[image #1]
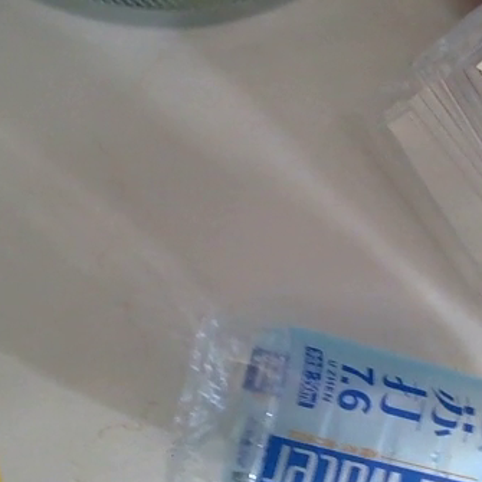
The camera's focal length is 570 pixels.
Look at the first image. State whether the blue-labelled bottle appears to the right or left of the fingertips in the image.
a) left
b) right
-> b
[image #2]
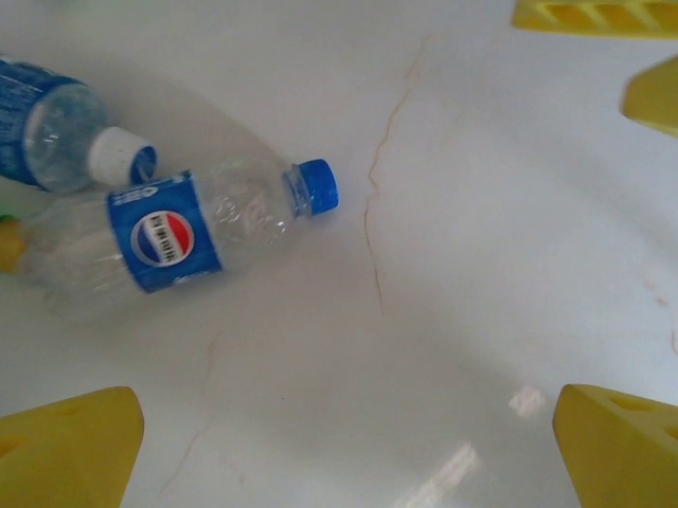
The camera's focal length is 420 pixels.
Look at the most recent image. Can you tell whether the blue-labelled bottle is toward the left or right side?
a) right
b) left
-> b
